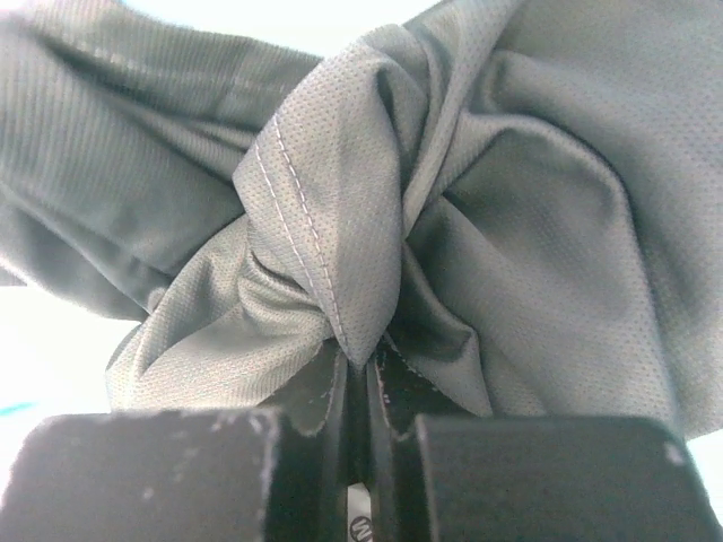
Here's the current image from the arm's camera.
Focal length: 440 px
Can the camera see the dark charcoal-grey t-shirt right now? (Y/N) Y.
